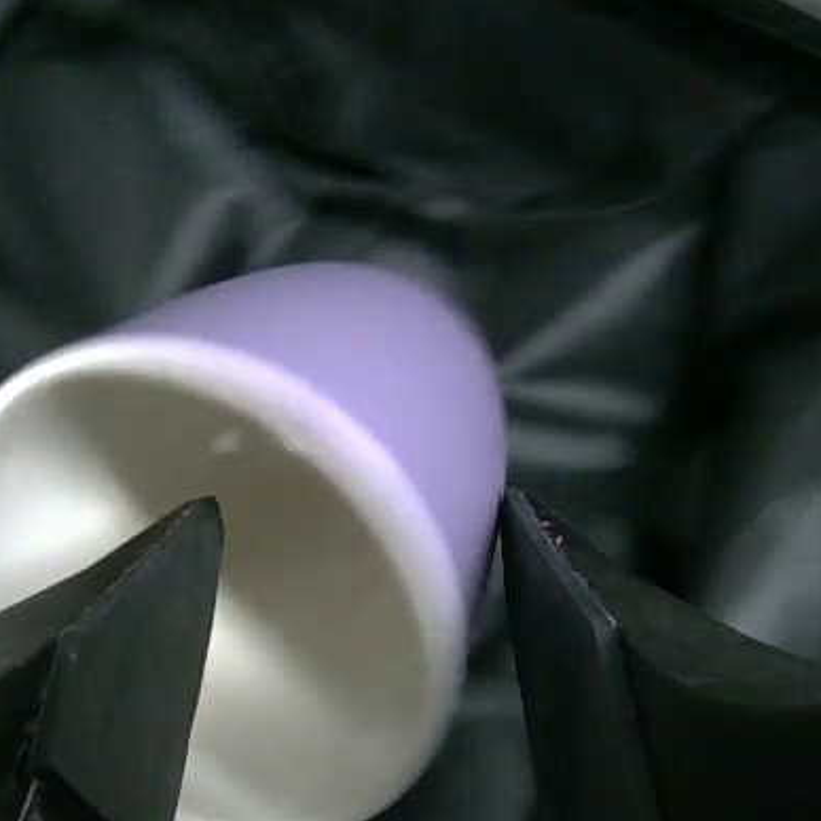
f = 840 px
If y coordinates were measured upward from the bottom edge of the photo, which of the lilac cup at x=322, y=652 or the luggage at x=754, y=271 would have the smaller y? Answer: the lilac cup
Would the luggage at x=754, y=271 have a bigger row number than the lilac cup at x=322, y=652 in an image array where row 0 is the top? Answer: no
If the lilac cup at x=322, y=652 were in the middle of the frame, which direction, left or right, would the camera turn to put the luggage at x=754, y=271 there instead? Answer: right
Suppose the luggage at x=754, y=271 stays put and the lilac cup at x=322, y=652 is blown toward it. Would the lilac cup at x=322, y=652 drift to the right in the photo? Answer: yes
